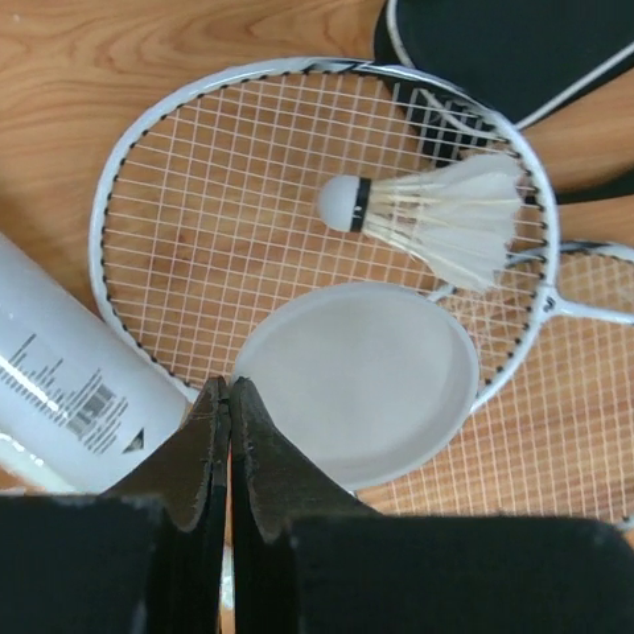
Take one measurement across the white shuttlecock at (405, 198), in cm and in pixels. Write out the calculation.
Physical span ~ 8.1 cm
Opposite edges: (334, 177), (514, 231)
Apparent span = sqrt((514 - 334)**2 + (231 - 177)**2) = 188 px
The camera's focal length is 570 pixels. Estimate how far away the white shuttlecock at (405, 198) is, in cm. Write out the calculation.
Depth = focal length * physical span / apparent span = 570 * 8.1 / 188 = 24.6 cm
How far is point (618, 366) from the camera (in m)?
0.347
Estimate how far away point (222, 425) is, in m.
0.108
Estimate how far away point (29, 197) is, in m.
0.280
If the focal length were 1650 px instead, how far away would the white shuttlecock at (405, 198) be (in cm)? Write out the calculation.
Depth = focal length * physical span / apparent span = 1650 * 8.1 / 188 = 71.1 cm
